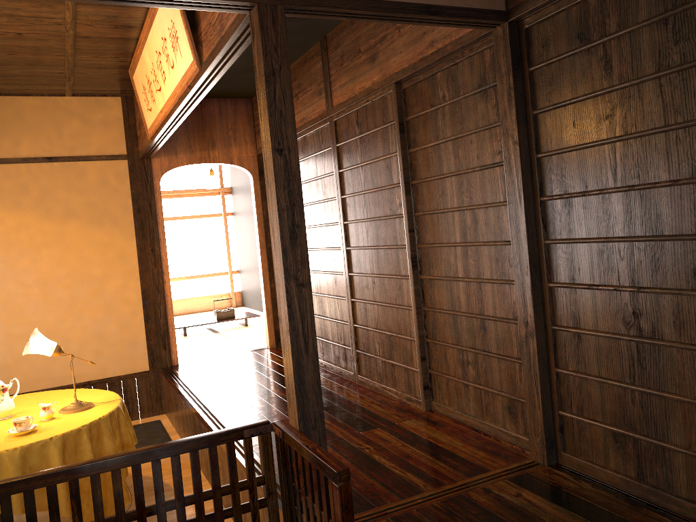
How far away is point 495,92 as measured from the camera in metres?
2.91

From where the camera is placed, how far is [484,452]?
2950 millimetres

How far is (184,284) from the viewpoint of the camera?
14.1 meters

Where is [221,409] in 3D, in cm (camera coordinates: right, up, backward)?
(-87, -114, -415)

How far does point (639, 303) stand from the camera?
89.9 inches

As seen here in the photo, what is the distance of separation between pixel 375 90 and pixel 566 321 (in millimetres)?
1934

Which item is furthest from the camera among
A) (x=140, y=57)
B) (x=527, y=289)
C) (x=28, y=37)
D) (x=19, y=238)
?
(x=19, y=238)

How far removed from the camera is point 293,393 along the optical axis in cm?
224

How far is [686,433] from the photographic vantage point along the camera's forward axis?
2158 mm

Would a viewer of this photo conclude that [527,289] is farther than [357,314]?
No

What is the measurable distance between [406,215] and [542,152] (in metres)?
1.14

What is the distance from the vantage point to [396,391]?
397 cm

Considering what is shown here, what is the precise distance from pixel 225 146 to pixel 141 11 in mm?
2399

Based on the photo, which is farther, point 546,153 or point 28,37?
point 28,37

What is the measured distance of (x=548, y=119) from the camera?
2.62 metres

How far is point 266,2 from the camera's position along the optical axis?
7.23ft

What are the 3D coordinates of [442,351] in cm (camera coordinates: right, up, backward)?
(56, -63, -354)

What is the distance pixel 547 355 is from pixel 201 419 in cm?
239

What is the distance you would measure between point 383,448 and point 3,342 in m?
3.79

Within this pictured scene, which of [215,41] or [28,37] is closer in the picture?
[215,41]

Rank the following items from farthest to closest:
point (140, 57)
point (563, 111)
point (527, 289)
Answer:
1. point (140, 57)
2. point (527, 289)
3. point (563, 111)

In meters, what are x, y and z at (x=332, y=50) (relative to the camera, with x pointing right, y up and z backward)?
(-0.12, 1.40, -4.36)

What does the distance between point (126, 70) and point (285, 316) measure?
350 cm
